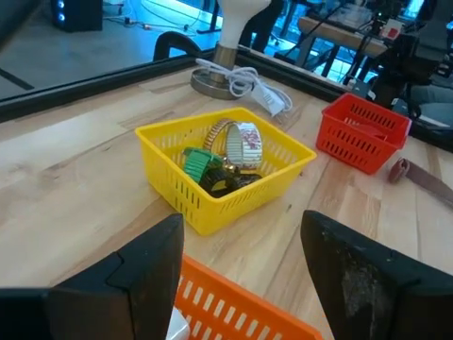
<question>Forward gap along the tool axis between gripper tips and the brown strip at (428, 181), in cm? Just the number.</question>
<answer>31</answer>
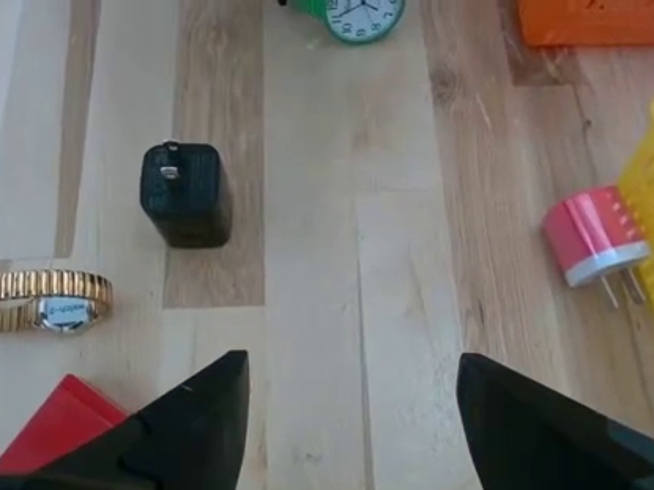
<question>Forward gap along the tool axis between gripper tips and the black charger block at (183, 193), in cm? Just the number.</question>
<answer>11</answer>
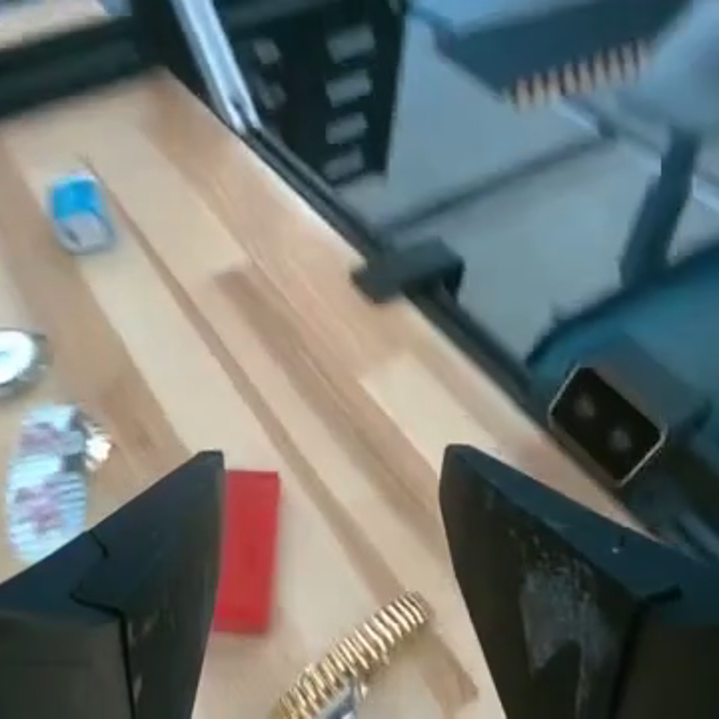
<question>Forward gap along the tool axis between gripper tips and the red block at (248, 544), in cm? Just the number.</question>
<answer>11</answer>
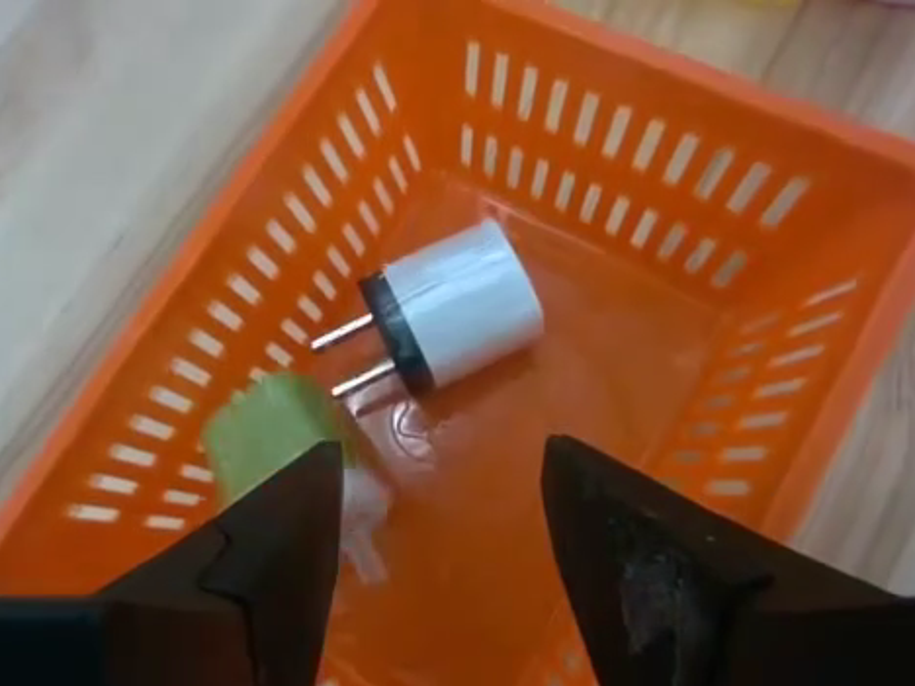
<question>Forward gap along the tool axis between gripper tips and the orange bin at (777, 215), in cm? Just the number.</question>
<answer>3</answer>
